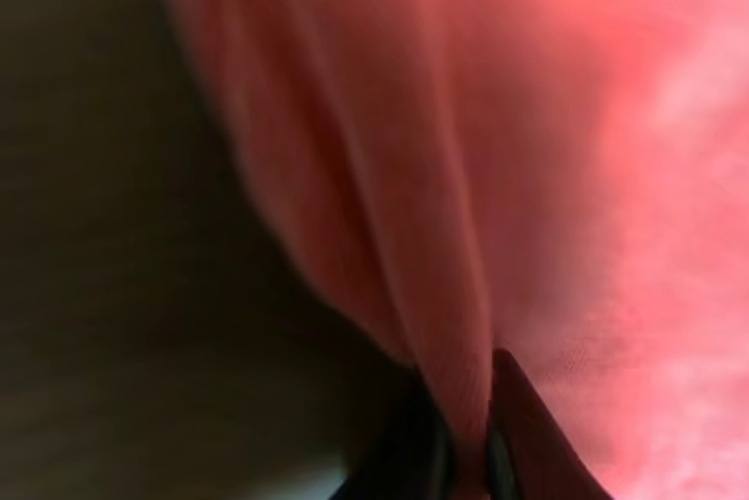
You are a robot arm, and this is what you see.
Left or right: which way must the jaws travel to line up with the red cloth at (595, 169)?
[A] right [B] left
A
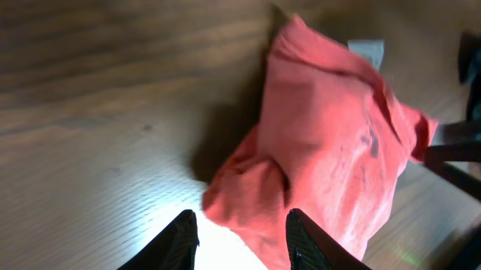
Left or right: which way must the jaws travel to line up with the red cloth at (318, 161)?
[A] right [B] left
A
